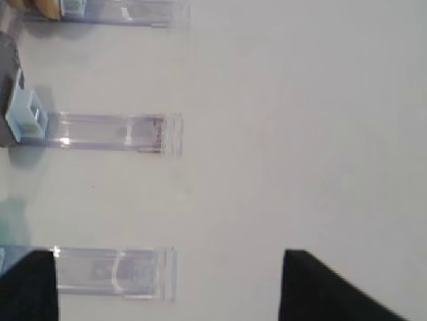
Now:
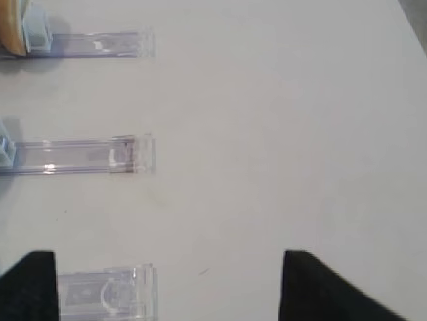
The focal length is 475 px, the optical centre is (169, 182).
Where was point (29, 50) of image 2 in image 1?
[63, 14]
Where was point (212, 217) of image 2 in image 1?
[233, 205]
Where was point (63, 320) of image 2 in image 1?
[87, 294]
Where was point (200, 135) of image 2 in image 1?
[229, 119]
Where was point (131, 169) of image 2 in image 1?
[158, 149]
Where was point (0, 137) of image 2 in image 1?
[34, 109]
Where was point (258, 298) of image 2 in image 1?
[271, 289]
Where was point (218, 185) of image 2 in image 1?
[242, 172]
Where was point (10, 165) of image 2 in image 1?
[42, 136]
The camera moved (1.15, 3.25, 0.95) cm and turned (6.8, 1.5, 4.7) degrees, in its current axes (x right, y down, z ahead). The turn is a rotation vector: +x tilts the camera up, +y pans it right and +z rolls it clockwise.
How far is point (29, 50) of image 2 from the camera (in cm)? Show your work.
In image 1: (63, 14)
Lens distortion: small
Corrected for the turn = (63, 14) rotated by (-6.8, -1.5, -4.7) degrees = (43, 84)
Disparity in y = 84 - 50 = 34 px
Pixels from centre = 84 - 182 = -98 px
Depth = (focal length * move down - pixels from centre * move ahead) / disparity = (475 * 3.25 - (-98) * 0.95) / 34 = (1543.75 - (-93.1)) / 34 = 1636.85 / 34 = 48.1 cm
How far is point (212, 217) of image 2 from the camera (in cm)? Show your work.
In image 1: (233, 205)
Lens distortion: small
Corrected for the turn = (233, 205) rotated by (-6.8, -1.5, -4.7) degrees = (225, 257)
Disparity in y = 257 - 217 = 40 px
Pixels from centre = 257 - 182 = 75 px
Depth = (focal length * move down - pixels from centre * move ahead) / disparity = (475 * 3.25 - 75 * 0.95) / 40 = (1543.75 - 71.25) / 40 = 1472.5 / 40 = 36.8 cm
